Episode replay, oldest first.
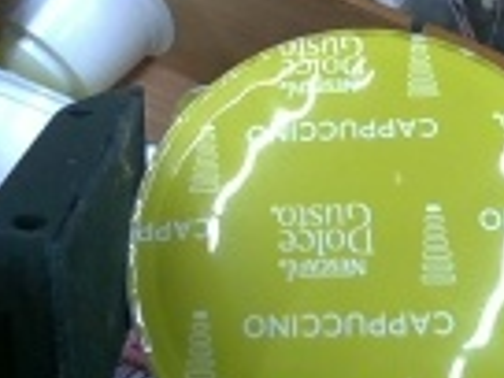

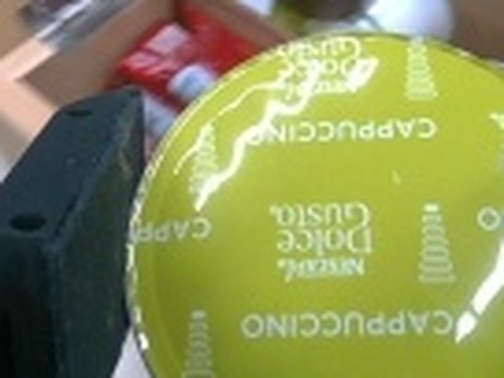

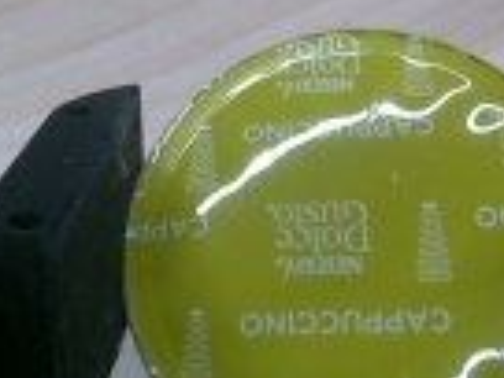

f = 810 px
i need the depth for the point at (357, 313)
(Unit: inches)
3.0
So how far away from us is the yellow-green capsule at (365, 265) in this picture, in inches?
3.1
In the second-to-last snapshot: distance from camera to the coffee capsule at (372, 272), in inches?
3.1
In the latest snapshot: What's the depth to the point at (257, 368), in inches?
3.0
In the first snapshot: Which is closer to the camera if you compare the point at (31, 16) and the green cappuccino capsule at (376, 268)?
green cappuccino capsule at (376, 268)
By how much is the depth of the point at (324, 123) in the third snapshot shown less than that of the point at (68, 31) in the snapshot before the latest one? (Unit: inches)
7.3
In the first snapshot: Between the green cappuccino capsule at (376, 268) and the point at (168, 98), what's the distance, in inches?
6.3
